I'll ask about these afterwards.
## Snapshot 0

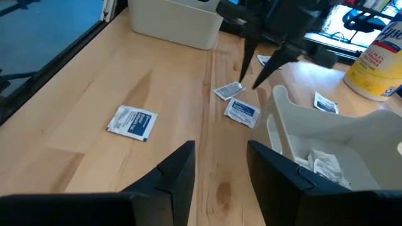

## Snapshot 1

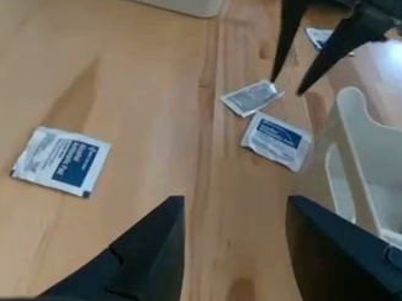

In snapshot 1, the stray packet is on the left.
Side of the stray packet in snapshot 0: left.
